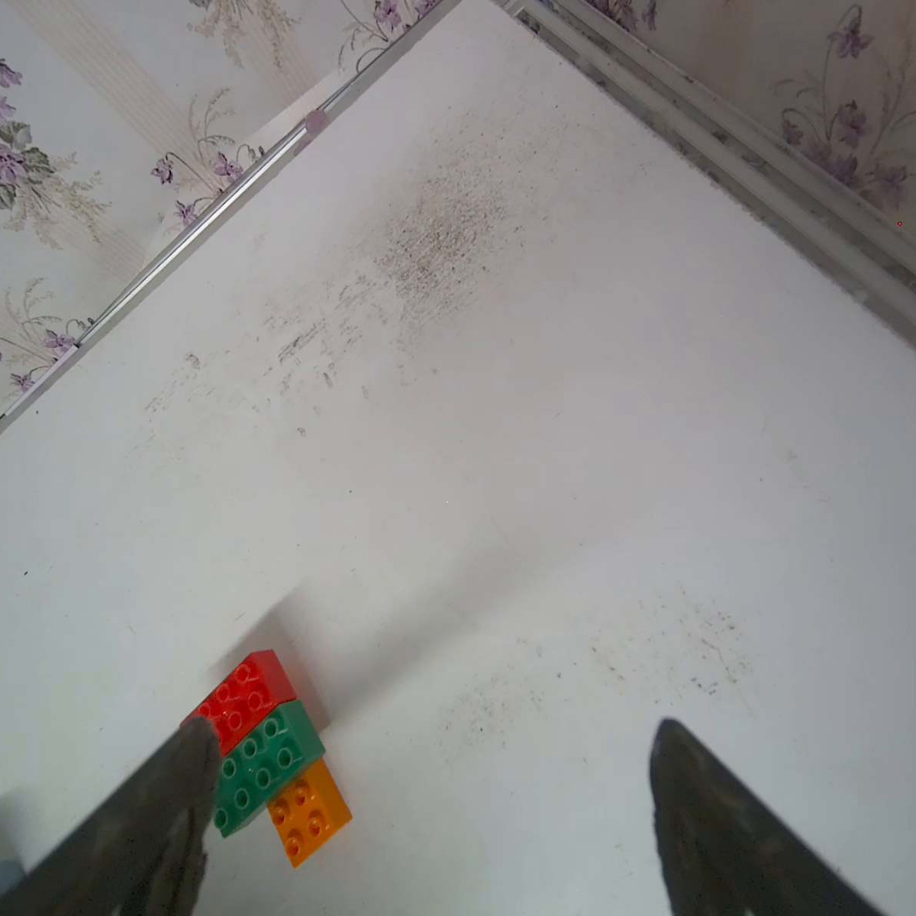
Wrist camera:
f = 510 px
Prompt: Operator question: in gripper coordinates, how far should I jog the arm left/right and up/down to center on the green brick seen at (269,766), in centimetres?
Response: 8.2 cm to the left, then 17.3 cm down

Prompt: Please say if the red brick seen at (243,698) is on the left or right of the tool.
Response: Left

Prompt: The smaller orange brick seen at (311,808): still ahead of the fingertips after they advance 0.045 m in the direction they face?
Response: Yes

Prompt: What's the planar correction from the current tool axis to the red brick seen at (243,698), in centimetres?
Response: 10.1 cm to the left, then 15.6 cm down

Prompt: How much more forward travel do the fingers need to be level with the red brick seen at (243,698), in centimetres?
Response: Around 13.8 cm

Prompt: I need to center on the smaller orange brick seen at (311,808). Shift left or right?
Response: Left

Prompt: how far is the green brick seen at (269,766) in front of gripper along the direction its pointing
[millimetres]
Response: Around 112 mm

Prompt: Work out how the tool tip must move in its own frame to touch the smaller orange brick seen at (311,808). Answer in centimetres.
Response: 6.1 cm to the left, then 19.7 cm down, then 10.6 cm forward

